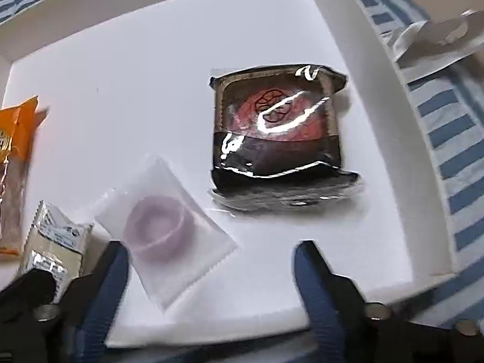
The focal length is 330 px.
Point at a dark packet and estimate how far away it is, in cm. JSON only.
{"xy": [276, 140], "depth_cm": 16.2}
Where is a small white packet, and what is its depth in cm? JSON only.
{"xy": [176, 244], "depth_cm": 18.1}
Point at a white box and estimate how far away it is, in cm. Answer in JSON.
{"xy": [119, 54], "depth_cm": 25.3}
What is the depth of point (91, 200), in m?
0.208
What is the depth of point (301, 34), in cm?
22.2
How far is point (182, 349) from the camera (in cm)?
16.0
